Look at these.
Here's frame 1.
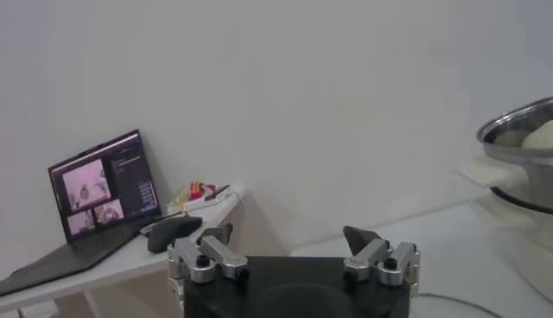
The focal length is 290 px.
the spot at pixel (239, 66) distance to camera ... 0.702 metres
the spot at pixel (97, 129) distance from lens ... 0.815 metres
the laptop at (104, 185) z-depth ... 0.813 metres
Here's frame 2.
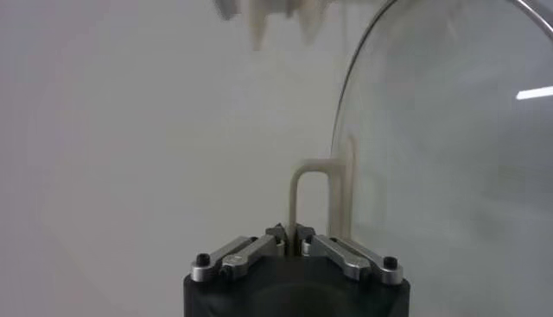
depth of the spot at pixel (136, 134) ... 0.494 metres
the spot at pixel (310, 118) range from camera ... 0.461 metres
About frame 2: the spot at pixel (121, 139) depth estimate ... 0.496 metres
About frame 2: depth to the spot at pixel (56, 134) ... 0.504 metres
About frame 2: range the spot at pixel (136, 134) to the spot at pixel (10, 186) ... 0.253 metres
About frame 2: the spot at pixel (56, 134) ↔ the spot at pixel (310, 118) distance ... 0.454 metres
